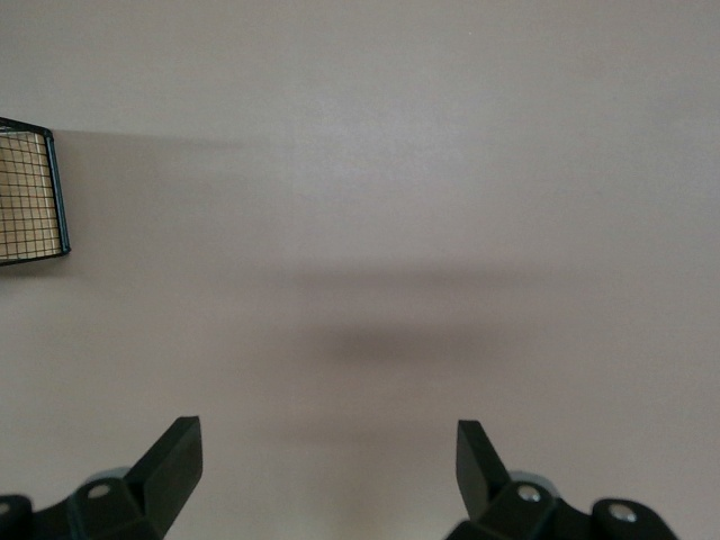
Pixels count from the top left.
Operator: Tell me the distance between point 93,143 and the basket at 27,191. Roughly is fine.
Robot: 9 centimeters.
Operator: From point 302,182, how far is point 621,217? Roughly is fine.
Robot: 39 centimeters.
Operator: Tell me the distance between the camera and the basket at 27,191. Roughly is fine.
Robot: 51 centimeters.
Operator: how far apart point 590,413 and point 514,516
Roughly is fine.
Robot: 55 centimeters.
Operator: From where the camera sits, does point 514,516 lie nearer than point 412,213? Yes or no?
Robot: Yes.
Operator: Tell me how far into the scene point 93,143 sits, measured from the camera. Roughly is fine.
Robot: 54 centimeters.
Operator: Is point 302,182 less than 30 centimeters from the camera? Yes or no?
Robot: No.
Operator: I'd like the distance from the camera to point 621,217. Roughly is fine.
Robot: 52 centimeters.
